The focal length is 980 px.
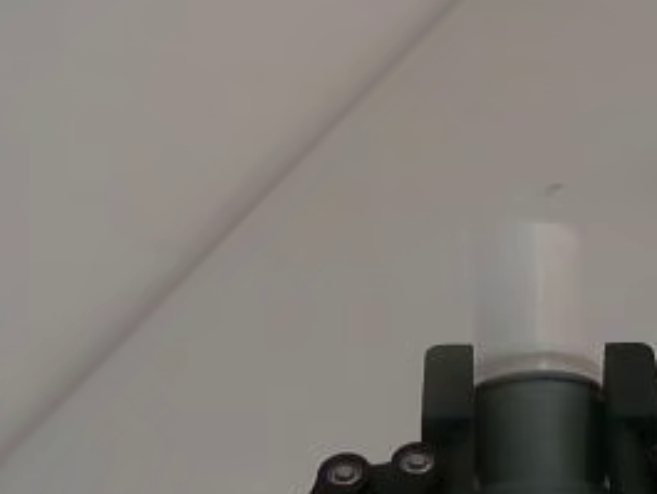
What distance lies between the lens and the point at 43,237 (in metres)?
0.434

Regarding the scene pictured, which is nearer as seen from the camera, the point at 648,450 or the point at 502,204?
the point at 648,450

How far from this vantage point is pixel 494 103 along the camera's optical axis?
47.4 cm

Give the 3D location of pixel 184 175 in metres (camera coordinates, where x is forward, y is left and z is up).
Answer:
(0.481, 0.066, 0.034)

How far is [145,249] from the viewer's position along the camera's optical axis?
0.471 metres

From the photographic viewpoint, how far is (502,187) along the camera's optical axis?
42.0cm

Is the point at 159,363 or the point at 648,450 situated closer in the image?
the point at 648,450

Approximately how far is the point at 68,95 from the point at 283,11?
0.123m

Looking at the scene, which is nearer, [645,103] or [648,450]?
[648,450]

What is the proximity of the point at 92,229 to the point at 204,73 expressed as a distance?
0.296ft

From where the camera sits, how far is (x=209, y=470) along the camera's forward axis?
35.9 cm

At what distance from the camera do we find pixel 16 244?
16.79 inches

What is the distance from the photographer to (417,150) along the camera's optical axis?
18.80 inches

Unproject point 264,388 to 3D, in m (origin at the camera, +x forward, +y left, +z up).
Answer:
(0.385, 0.024, -0.055)

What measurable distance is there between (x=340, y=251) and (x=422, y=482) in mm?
296

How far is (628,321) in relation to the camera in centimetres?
32.5

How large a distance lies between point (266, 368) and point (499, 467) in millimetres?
247

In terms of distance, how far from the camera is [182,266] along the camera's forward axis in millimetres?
485

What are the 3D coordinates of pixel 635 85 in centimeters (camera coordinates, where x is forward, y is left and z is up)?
(43.1, -14.0, 7.4)

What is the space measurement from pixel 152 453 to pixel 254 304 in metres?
0.082

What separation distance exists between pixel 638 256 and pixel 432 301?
0.278ft
